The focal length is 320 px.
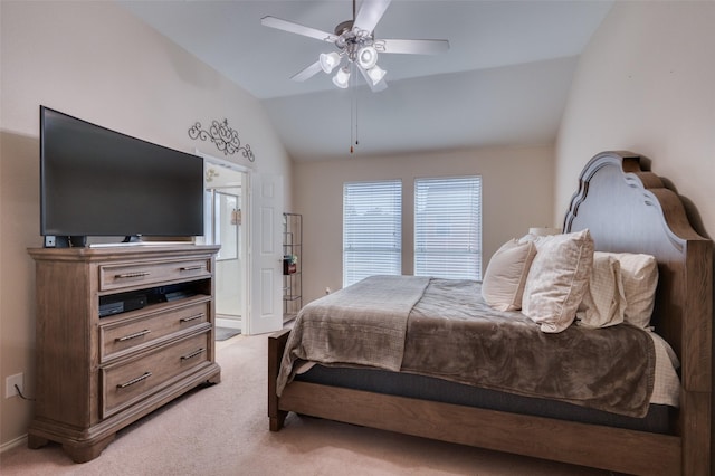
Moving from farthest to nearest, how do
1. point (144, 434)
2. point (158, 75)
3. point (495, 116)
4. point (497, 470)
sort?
point (495, 116) → point (158, 75) → point (144, 434) → point (497, 470)

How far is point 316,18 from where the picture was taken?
2.58 meters

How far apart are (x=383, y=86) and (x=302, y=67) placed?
123cm

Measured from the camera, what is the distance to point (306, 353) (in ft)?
6.26

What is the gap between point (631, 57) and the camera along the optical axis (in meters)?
2.20

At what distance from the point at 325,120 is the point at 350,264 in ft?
7.10

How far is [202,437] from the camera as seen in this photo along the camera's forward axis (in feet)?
6.39

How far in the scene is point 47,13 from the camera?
6.55 ft

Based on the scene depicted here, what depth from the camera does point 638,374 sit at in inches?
56.6

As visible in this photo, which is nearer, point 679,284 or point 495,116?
point 679,284

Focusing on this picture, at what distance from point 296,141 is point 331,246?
1.68 m

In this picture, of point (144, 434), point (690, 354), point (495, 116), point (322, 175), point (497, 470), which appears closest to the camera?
point (690, 354)

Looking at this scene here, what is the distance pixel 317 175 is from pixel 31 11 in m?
3.46

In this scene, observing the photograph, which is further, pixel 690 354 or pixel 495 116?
pixel 495 116

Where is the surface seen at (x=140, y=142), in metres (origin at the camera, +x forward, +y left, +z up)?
(2.28, 1.57, 0.69)

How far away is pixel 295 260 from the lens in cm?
471

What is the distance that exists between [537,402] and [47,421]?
2698 mm

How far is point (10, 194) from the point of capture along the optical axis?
1849 mm

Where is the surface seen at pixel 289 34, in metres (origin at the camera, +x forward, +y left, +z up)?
(2.80, 0.60, 1.80)

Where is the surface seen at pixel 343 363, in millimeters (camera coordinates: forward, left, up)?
(1852, 82, -735)

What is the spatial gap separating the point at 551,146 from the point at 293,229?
12.7ft

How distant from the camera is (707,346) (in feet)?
4.45

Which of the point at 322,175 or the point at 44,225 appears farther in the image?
the point at 322,175
